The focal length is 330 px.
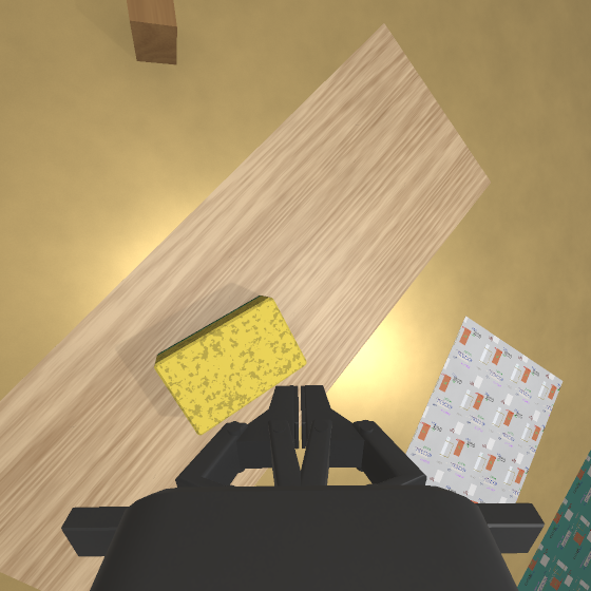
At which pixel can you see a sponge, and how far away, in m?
(229, 362), 0.264 m

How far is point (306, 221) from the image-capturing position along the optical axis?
320mm

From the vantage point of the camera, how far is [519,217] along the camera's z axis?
0.420 m

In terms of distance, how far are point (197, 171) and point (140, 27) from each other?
100 mm

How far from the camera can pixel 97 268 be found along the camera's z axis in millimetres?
262

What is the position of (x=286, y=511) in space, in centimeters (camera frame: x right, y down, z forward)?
(-0.2, 4.5, 6.9)

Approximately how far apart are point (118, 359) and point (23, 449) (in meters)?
0.092

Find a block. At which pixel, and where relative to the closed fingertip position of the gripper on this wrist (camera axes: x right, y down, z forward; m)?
(154,31), offset (-0.102, -0.230, 0.100)

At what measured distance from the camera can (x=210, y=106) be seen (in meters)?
0.285

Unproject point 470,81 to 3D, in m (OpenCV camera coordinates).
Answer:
(0.203, -0.248, 0.381)

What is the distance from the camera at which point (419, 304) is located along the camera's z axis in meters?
0.372

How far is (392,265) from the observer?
0.357 m

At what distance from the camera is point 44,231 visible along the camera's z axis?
0.249 m

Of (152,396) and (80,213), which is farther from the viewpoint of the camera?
(152,396)

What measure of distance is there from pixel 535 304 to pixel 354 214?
0.968 ft

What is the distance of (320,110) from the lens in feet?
1.048

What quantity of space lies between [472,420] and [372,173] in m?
0.323

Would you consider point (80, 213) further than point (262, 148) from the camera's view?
No
